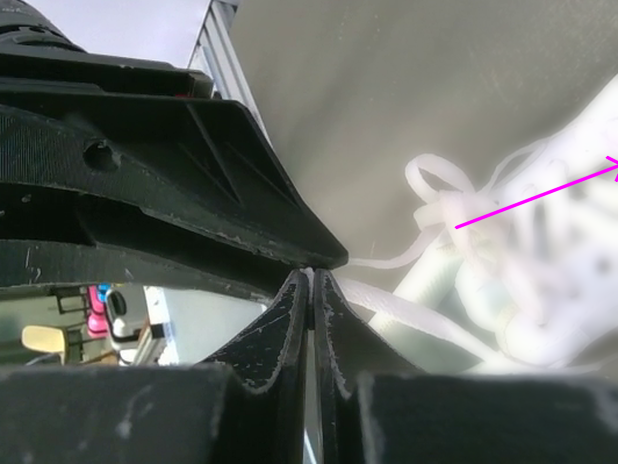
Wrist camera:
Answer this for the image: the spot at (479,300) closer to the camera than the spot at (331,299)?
no
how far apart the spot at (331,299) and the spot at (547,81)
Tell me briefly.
Roughly 0.219 meters.
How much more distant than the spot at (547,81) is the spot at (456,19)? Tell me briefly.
It's 0.052 meters farther away.
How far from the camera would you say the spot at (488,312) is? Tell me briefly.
Maybe 0.178 meters.
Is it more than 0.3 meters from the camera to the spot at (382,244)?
yes
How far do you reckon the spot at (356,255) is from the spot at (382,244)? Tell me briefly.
It comes to 0.037 meters.
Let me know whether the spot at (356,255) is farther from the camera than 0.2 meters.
yes
